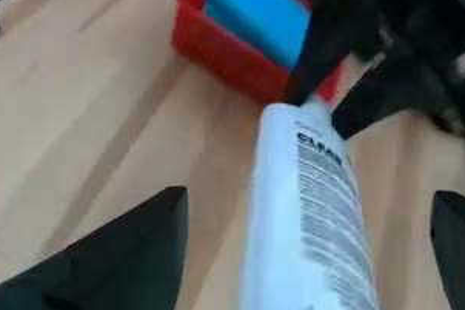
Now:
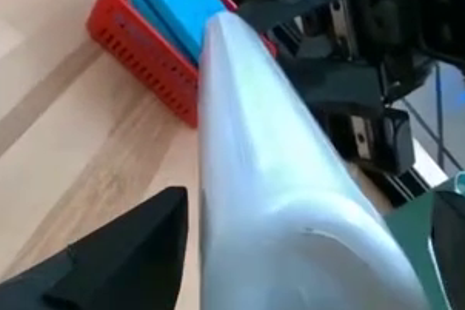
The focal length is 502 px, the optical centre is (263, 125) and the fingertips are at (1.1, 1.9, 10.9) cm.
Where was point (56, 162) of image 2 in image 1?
[164, 168]
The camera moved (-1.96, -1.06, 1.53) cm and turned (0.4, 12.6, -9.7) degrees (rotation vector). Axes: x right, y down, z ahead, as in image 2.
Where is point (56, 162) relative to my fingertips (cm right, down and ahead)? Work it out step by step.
Match in image 1: (164, 168)
Lens distortion: small
Without the rotation = (164, 168) rotated by (-0.4, -12.6, 9.7) degrees = (36, 146)
Parallax in x = 36 - 56 = -20 px
Pixels from centre = 36 - 263 = -227 px
Depth = (focal length · move right - pixels from centre · move ahead) / parallax = (502 · (-1.96) - (-227) · 1.53) / (-20) = (-983.92 - (-347.31)) / (-20) = -636.61 / (-20) = 31.8 cm
Right of the camera = (x - centre x) · depth / focal length = (56 - 263) · 31.8 / 502 = -13.1 cm
Down from the camera = (y - centre y) · depth / focal length = (162 - 125) · 31.8 / 502 = 2.3 cm
Offset = (right, down, depth) - fingertips = (-13.1, 2.3, 31.8) - (1.1, 1.9, 10.9) = (-14.2, 0.4, 20.9) cm
If I closed now, would that point be between the fingertips? no
